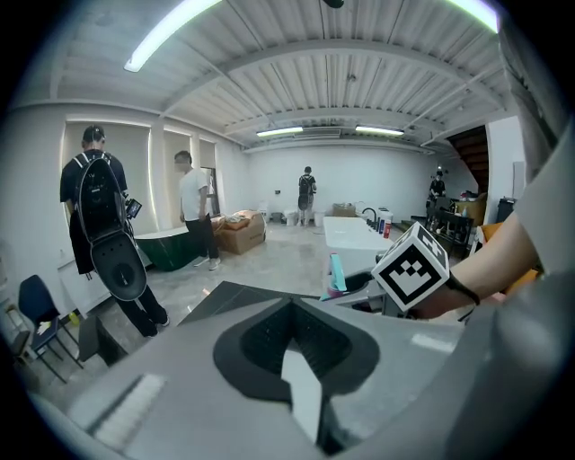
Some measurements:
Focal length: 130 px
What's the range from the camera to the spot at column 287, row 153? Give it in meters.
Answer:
Approximately 3.961 m
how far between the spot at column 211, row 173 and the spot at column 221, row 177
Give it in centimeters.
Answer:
Approximately 29.2 cm
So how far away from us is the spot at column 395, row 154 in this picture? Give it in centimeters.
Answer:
Approximately 312.2 cm
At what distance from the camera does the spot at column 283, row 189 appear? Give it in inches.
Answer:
Approximately 172.2 in
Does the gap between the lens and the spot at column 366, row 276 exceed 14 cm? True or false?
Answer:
True
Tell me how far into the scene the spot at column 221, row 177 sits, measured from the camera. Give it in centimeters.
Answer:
Approximately 334.7 cm
